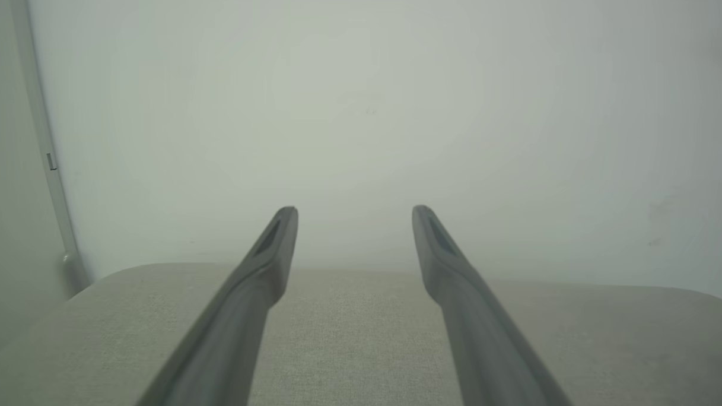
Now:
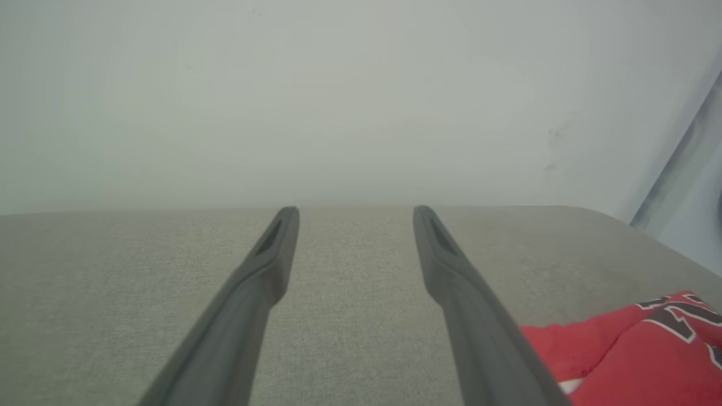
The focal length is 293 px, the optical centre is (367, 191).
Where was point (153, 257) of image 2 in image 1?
[297, 311]
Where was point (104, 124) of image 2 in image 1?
[248, 195]
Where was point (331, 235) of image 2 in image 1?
[434, 304]
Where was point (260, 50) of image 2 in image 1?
[370, 140]
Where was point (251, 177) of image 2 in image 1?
[352, 241]
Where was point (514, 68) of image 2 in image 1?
[604, 146]
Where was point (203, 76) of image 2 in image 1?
[325, 160]
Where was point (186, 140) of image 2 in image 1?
[306, 209]
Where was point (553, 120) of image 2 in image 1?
[653, 194]
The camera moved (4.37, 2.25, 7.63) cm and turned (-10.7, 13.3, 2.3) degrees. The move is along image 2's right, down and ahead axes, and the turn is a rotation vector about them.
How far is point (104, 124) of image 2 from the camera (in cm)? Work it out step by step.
Same point in image 1: (248, 195)
Lens distortion: too large to triangulate
Estimated depth ~ 46.8 cm
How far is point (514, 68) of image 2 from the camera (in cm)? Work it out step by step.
Same point in image 1: (604, 146)
Lens distortion: small
With the camera's turn undone = (604, 146) rotated by (10.7, -13.3, -2.3) degrees = (513, 91)
Parallax in y = 91 - 68 = 23 px
Pixels from centre = 91 - 191 = -100 px
Depth = (focal length * move down - pixels from centre * move ahead) / parallax = (293 * 2.25 - (-100) * 7.63) / 23 = (659.25 - (-763)) / 23 = 1422.25 / 23 = 61.8 cm
